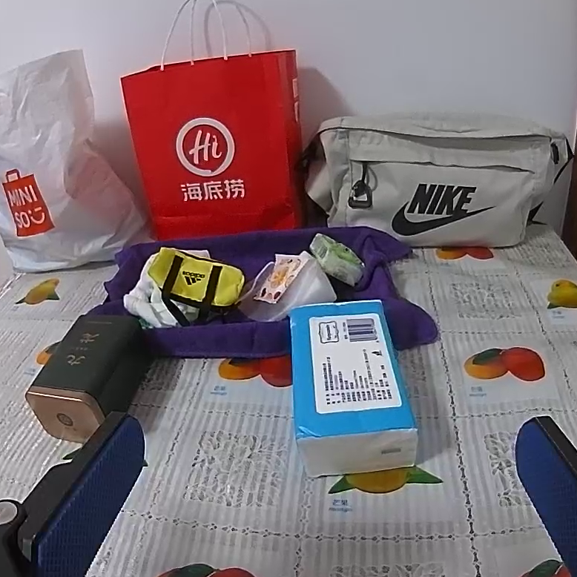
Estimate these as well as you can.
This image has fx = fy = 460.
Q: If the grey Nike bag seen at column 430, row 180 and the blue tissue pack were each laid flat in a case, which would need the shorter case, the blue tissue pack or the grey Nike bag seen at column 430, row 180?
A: The blue tissue pack.
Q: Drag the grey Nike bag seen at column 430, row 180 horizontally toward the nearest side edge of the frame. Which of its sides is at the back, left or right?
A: Left.
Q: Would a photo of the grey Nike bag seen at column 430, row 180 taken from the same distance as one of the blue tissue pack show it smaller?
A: No.
